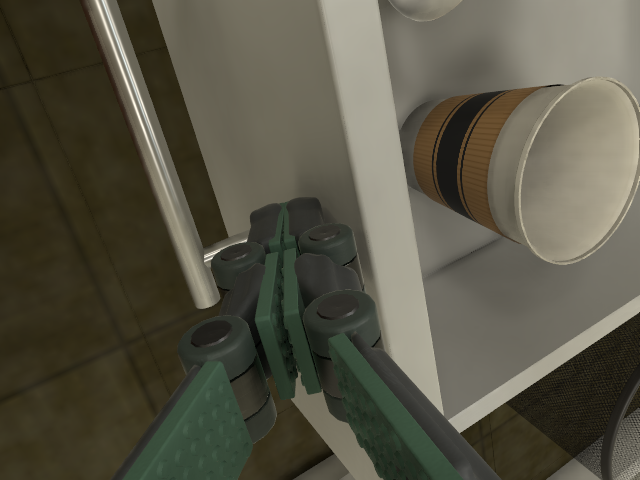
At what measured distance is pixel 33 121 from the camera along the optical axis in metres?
0.50

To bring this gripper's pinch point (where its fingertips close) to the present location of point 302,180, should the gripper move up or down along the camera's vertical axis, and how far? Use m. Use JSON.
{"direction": "up", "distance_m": 0.026}

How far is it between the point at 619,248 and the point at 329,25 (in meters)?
0.30

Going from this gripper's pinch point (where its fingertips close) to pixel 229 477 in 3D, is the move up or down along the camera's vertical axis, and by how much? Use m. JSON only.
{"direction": "down", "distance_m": 0.042}

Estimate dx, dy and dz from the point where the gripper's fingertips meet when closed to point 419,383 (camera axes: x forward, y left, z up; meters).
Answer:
(0.014, -0.045, -0.047)

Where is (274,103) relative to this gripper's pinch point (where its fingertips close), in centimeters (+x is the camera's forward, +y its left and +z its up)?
(0.8, 0.6, 5.2)

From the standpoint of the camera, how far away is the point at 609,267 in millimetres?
331

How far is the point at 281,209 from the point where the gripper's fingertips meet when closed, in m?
0.02

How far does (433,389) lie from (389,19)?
0.21 meters

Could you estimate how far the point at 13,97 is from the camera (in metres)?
0.49

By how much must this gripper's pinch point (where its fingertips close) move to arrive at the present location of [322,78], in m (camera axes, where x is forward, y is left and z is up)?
(-0.028, -0.010, 0.049)

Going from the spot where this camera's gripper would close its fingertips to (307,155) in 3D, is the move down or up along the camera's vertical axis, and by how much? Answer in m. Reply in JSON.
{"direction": "up", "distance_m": 0.032}

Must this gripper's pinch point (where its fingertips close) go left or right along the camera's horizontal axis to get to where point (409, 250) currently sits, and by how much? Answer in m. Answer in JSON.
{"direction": "right", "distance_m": 0.038}

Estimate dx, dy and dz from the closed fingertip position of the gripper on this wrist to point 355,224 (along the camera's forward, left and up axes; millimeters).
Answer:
(-11, -20, 9)

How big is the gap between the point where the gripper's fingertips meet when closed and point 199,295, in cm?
7.3

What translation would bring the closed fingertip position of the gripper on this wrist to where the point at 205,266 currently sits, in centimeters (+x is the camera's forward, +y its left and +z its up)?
(5.3, 4.0, -0.7)

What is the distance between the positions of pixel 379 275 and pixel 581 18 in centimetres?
32.2

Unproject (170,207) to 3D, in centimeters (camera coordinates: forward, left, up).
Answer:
(20.8, 6.0, 1.3)

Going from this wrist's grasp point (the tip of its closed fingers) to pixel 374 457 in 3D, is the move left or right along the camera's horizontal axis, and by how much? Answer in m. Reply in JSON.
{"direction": "right", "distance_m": 0.019}

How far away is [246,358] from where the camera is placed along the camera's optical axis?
4.30 inches
